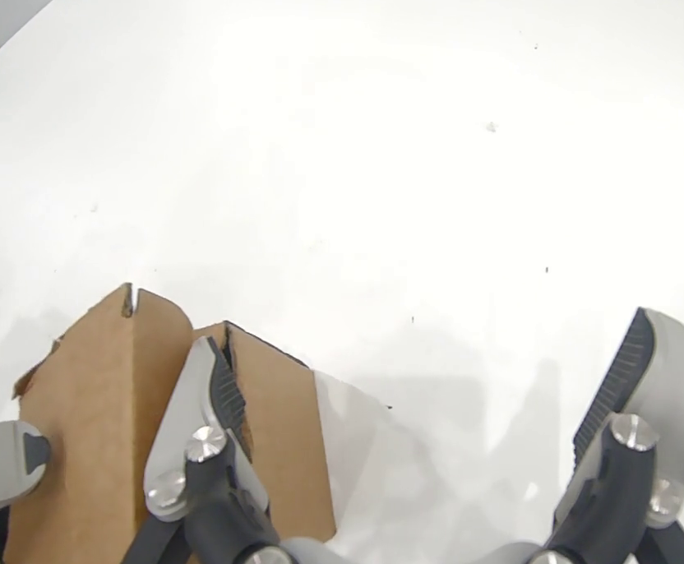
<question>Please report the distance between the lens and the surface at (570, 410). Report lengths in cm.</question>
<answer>~17.0 centimeters</answer>
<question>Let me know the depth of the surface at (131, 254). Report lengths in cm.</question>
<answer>~28.1 centimeters</answer>
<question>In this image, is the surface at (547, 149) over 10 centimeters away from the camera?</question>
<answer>Yes</answer>
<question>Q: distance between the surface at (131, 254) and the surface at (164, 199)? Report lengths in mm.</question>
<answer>~45 millimeters</answer>
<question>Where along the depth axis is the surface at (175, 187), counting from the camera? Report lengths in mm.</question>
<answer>~298 millimeters</answer>
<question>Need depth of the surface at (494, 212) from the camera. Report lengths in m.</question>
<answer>~0.226 meters</answer>
